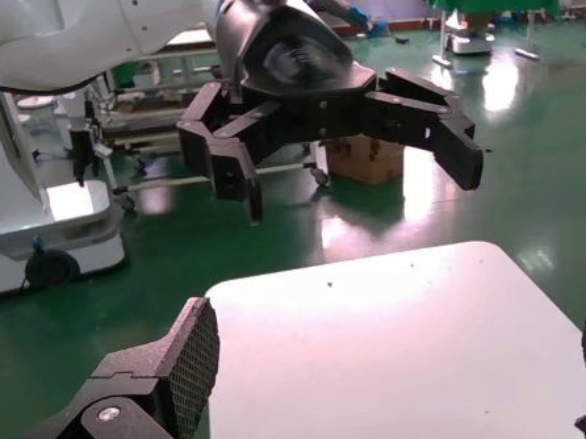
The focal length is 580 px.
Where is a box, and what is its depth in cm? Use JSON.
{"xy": [363, 158], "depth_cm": 311.4}
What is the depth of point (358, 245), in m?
2.63
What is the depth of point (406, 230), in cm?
272.7
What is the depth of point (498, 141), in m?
3.70
